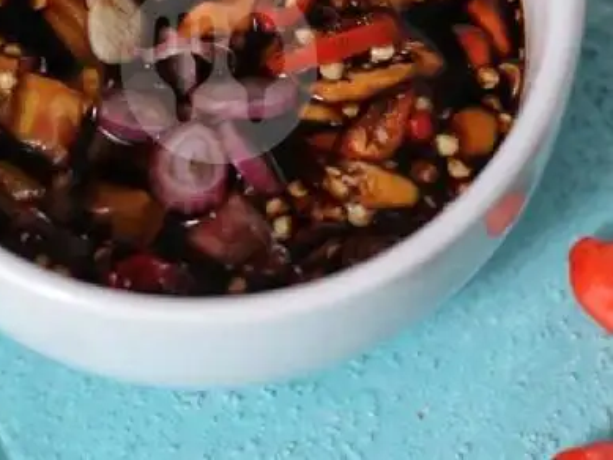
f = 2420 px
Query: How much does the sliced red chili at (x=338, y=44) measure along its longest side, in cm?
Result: 2.1 cm
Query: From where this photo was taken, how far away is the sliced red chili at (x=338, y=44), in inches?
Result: 14.9 in
